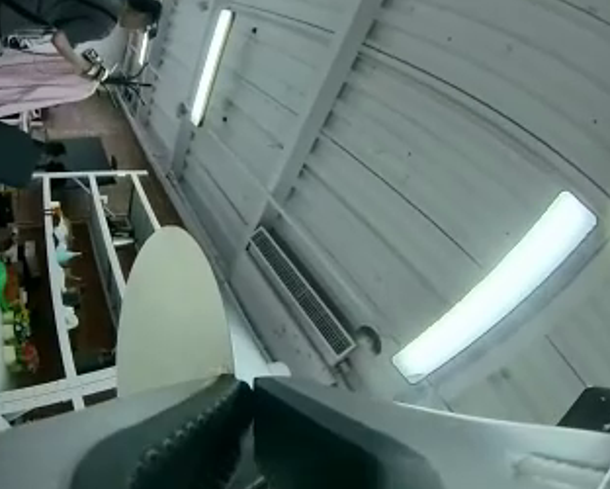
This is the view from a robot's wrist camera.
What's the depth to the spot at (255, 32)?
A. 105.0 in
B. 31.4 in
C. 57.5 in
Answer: A. 105.0 in
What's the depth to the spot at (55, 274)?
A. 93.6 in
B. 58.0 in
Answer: B. 58.0 in
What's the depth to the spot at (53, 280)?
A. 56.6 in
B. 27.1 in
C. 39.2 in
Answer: A. 56.6 in
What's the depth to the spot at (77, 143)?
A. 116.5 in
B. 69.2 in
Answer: A. 116.5 in
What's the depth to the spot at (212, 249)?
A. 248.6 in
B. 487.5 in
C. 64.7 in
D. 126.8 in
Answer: D. 126.8 in
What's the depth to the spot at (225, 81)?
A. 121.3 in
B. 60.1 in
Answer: A. 121.3 in
